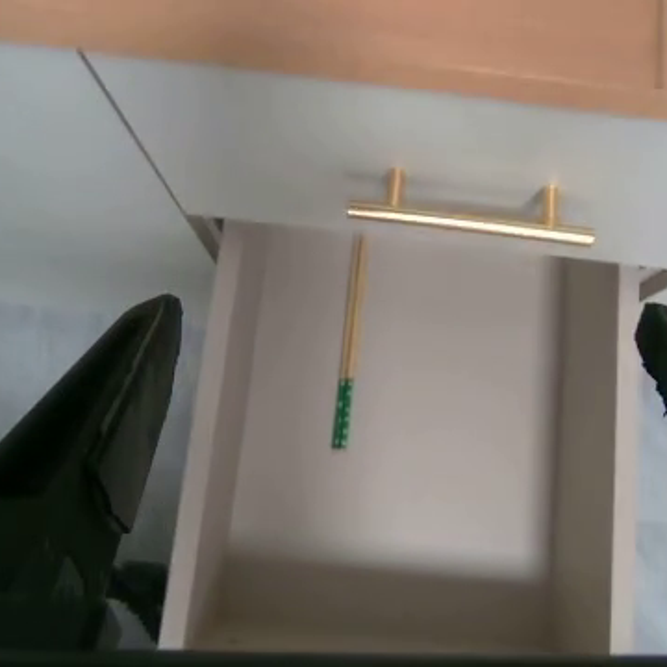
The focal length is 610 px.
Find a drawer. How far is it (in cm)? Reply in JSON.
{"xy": [440, 538], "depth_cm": 57.8}
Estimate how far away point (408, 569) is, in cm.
57.6
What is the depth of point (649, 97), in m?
0.242
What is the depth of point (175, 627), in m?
0.467
